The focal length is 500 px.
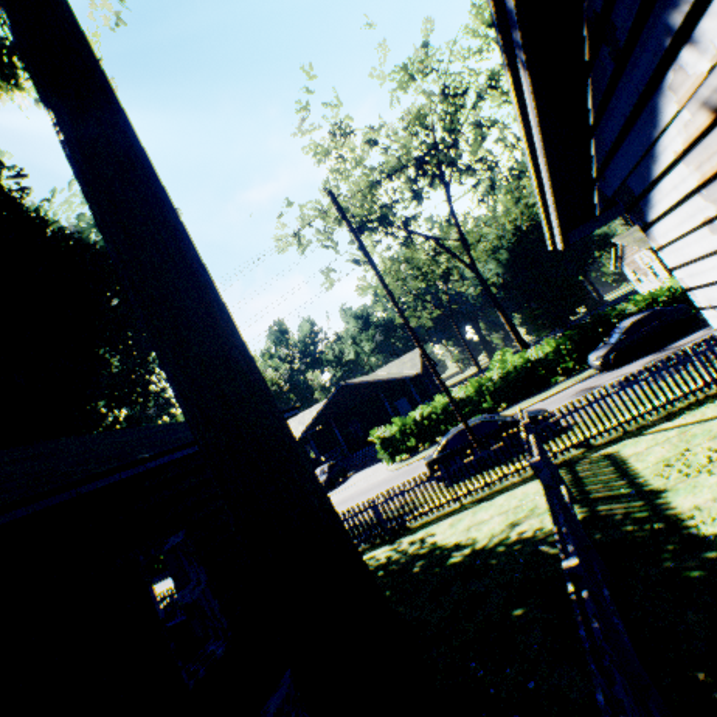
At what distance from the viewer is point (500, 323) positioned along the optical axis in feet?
255

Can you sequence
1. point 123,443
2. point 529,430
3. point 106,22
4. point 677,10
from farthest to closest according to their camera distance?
point 529,430
point 106,22
point 123,443
point 677,10

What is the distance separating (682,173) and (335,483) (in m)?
37.6

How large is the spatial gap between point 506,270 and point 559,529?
63.0m

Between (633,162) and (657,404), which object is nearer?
(633,162)

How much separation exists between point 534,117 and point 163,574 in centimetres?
4051

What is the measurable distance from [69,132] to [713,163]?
517 centimetres

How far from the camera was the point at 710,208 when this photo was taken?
380 centimetres

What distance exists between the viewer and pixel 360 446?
4781 cm

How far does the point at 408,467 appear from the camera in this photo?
28183 mm

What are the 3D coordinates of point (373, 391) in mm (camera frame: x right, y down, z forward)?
(1025, 2636, 42073)

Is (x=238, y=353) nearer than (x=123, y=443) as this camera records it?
Yes

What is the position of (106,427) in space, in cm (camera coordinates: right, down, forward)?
(-1339, 363, 2554)

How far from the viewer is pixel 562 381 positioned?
96.6ft

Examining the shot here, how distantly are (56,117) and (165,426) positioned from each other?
642 cm

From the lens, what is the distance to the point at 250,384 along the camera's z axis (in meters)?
4.35

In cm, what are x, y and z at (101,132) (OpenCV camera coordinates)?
(-242, -211, 426)

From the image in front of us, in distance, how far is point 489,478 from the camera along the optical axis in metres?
15.8

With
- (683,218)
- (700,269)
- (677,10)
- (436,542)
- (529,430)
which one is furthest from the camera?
(436,542)

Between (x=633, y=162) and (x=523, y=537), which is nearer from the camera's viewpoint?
(x=633, y=162)

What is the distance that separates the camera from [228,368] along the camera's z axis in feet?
14.0

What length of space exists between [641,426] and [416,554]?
7.00 m

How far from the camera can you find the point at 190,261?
4386 millimetres
